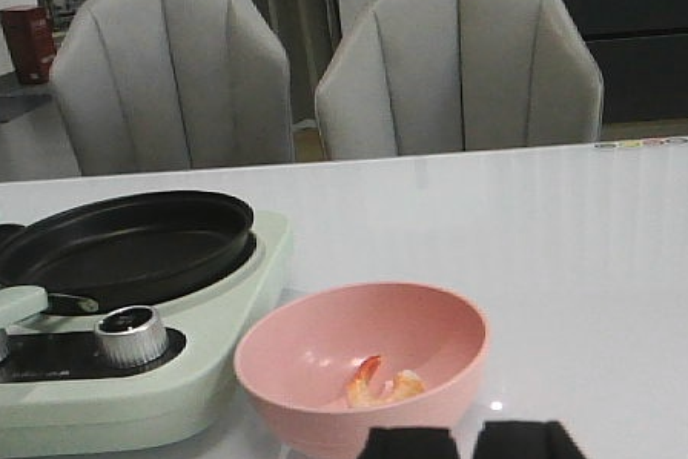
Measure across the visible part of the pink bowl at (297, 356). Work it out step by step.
Real size: about 12.7 cm
Edges: (254, 406), (485, 322)
Apparent size = sqrt((485 - 254)^2 + (406 - 322)^2) = 246 px
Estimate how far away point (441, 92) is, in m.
1.326
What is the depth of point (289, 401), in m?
0.416
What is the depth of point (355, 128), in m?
1.273
